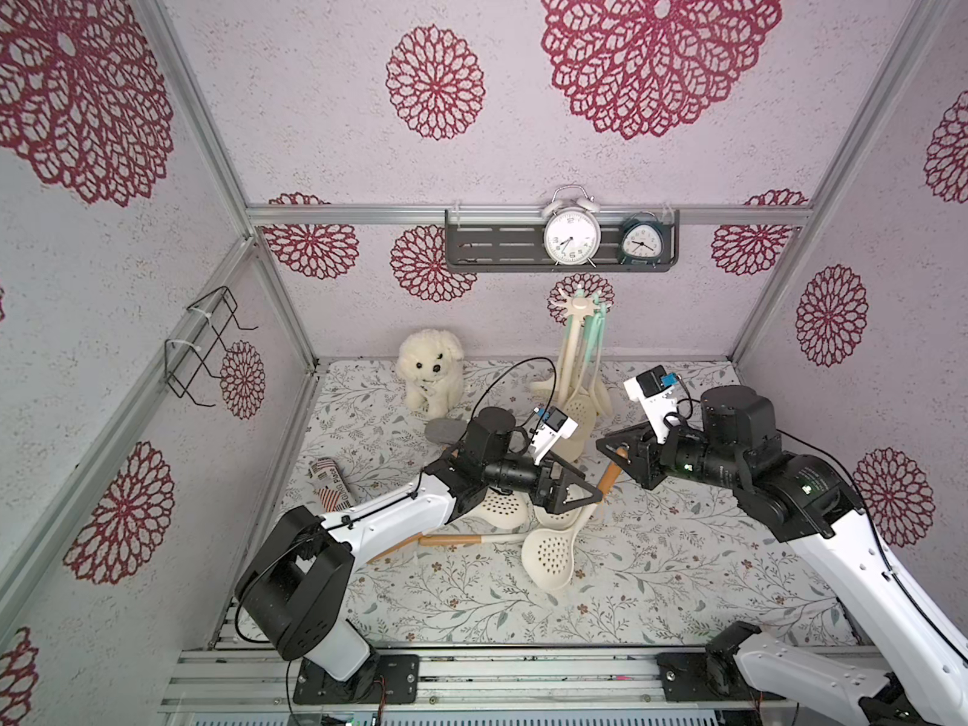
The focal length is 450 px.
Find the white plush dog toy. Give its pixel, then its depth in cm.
(429, 366), 98.1 cm
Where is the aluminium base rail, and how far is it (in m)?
(604, 679), 0.771 m
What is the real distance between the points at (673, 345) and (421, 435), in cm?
73.3
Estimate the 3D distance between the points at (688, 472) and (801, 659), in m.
0.285
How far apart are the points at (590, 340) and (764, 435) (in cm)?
35.5
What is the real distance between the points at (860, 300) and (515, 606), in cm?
87.3
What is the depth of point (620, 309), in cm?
117.2
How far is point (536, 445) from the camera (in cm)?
71.2
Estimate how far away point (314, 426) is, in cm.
109.9
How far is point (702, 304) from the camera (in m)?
1.157
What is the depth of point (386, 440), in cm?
107.5
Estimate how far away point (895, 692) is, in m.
0.479
